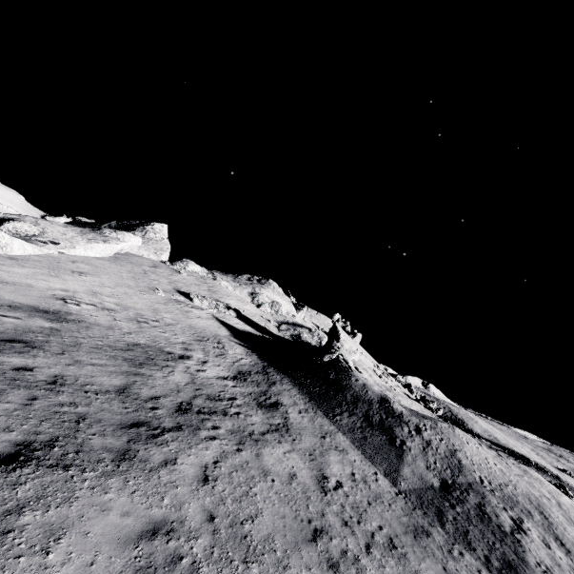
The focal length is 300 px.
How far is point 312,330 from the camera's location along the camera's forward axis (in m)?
41.3

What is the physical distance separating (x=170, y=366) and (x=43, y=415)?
7.65m

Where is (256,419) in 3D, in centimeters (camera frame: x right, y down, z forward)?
(-134, 592, 1354)

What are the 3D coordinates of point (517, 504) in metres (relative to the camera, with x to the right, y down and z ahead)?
(10.81, 10.26, 14.11)

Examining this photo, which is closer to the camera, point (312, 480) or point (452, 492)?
point (312, 480)

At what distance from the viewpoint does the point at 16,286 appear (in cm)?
1597

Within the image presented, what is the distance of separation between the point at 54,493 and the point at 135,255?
36131mm

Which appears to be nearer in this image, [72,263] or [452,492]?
[452,492]

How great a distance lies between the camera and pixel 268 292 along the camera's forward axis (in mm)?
48533

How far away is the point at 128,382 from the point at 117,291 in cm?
1286

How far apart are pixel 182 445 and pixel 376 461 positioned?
9130 millimetres

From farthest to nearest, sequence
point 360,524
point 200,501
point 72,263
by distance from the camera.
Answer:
point 72,263
point 360,524
point 200,501

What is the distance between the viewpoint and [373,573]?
696cm

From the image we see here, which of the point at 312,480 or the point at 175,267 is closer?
the point at 312,480

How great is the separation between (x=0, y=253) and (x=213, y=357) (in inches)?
574

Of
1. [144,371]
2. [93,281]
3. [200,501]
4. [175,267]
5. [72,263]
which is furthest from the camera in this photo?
[175,267]

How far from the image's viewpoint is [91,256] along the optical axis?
2804cm

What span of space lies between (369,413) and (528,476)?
11650mm

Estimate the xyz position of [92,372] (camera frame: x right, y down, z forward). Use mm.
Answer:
(-7201, 3213, 11385)

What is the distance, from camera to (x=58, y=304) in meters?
16.1

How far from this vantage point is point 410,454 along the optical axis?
14.8m

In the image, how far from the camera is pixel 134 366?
44.7 feet

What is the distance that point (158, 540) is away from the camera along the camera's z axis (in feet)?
18.2
